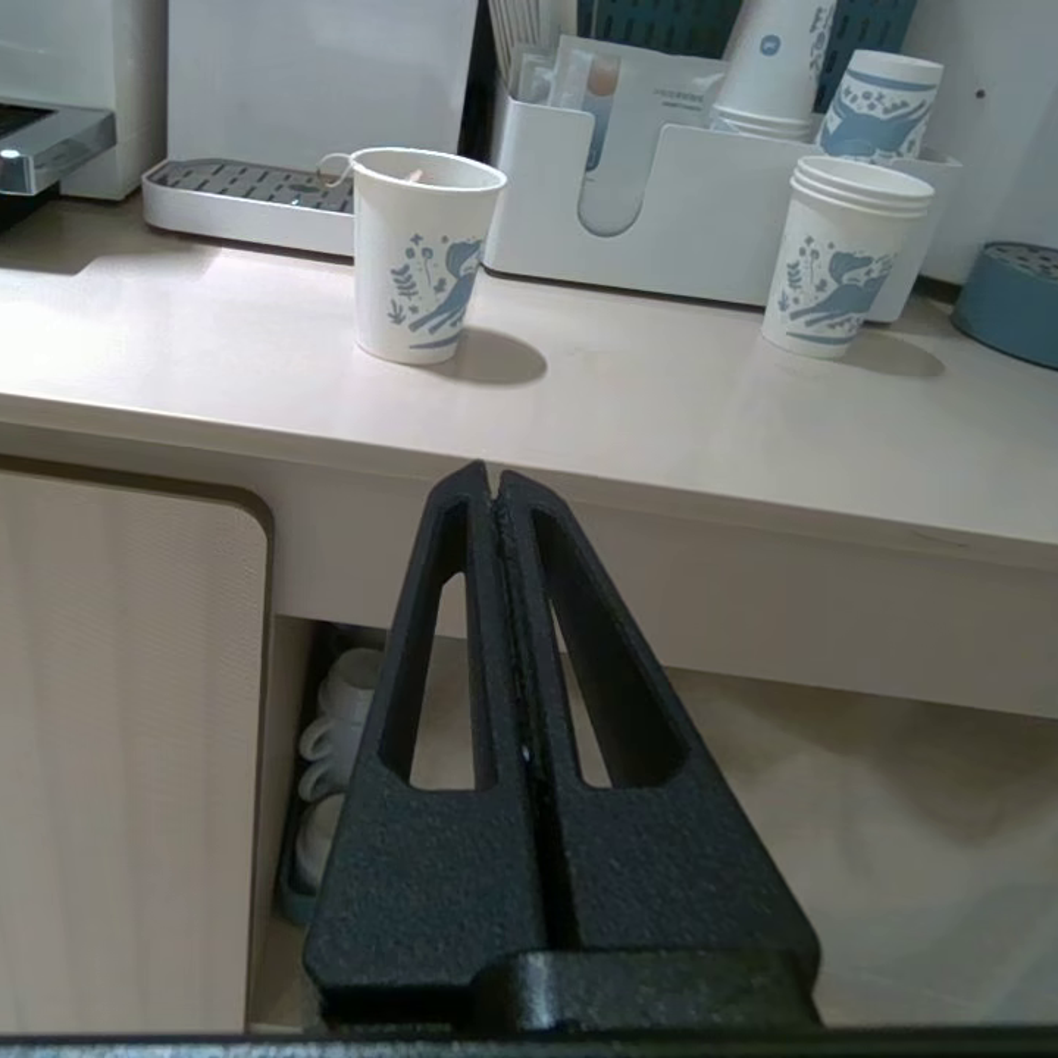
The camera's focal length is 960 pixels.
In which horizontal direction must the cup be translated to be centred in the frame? left
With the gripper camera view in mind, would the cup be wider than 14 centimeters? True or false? False.
